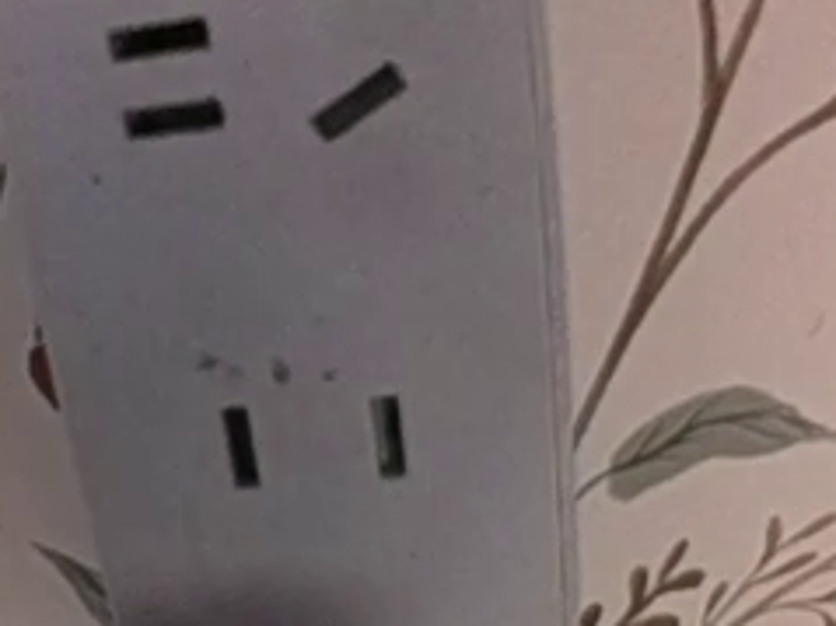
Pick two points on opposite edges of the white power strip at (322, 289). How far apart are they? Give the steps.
True span ≈ 4.2 cm
Edge pixels: (42, 315), (558, 268)
Apparent span = √((558 - 42)² + (315 - 268)²) = 518 px
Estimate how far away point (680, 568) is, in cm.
13.4
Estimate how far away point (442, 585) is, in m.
0.106
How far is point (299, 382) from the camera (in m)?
0.098
